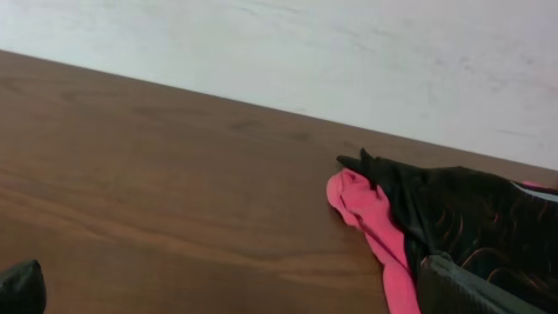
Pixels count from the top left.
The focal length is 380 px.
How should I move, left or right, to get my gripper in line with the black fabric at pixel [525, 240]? right
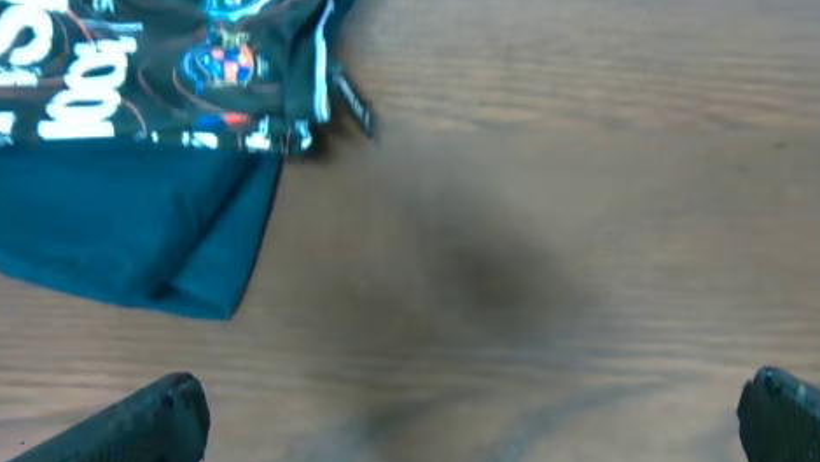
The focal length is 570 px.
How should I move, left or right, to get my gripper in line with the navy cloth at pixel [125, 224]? left
